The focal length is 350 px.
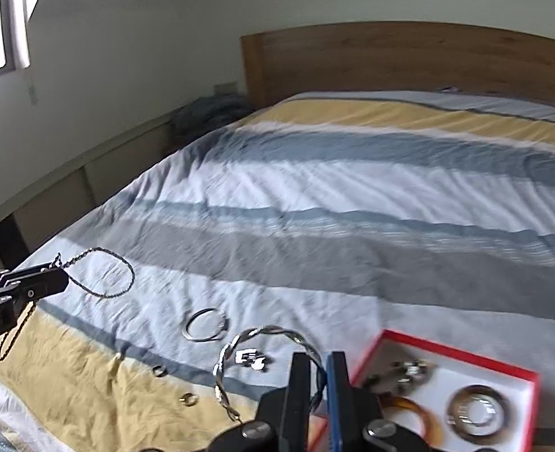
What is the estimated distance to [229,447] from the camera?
6.7 cm

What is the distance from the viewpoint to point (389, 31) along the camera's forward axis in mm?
1505

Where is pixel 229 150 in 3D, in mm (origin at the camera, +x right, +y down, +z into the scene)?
(-187, -289, 1306)

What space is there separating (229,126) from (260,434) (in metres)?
1.590

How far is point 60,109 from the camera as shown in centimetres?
133.1

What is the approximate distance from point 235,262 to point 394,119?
101.4 cm

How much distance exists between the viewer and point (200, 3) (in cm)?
183.1

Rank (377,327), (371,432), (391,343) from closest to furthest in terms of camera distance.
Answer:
(371,432) → (391,343) → (377,327)

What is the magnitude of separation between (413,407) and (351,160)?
80.1cm

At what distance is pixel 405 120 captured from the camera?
1.294 metres

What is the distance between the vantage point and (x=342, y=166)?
97.8 cm

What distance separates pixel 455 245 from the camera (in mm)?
566

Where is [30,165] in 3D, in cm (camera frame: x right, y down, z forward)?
(-110.0, -30.6, 123.5)

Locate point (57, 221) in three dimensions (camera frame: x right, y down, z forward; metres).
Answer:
(-1.052, -0.056, 1.408)

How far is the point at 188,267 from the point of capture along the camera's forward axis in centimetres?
63.9

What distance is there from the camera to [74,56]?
1320mm

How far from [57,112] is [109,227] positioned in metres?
0.927

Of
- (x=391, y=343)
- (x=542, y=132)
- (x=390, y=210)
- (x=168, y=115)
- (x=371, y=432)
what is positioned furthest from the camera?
(x=168, y=115)

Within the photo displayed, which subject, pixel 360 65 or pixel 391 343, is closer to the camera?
pixel 391 343

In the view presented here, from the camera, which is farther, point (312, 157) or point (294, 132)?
point (294, 132)

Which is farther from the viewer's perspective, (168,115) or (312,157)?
(168,115)

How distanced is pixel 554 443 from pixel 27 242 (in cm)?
177.4

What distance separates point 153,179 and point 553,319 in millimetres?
1110
